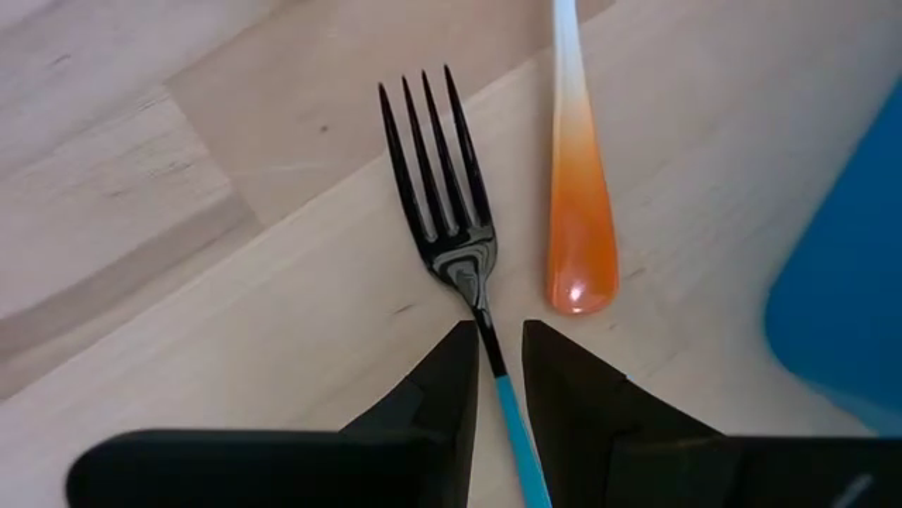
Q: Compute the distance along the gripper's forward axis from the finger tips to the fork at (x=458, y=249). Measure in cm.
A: To be level with the fork at (x=458, y=249), the gripper must still advance 2.2 cm.
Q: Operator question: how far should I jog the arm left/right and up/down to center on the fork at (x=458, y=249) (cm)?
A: In the wrist camera view, aligning the jaws with the fork at (x=458, y=249) takes a move of 0.9 cm to the left and 1.5 cm up.
